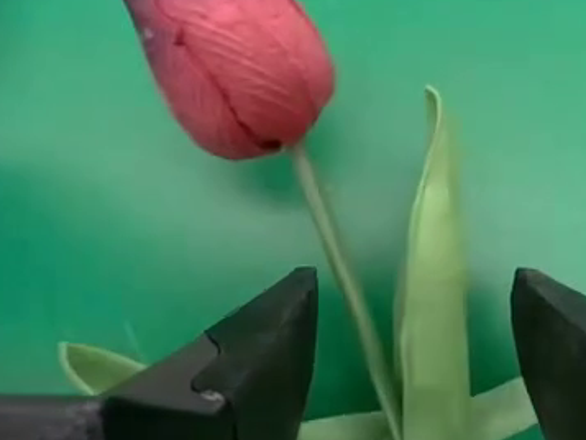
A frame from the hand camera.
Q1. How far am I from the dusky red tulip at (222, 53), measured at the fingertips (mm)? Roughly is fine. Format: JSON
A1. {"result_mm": 57}

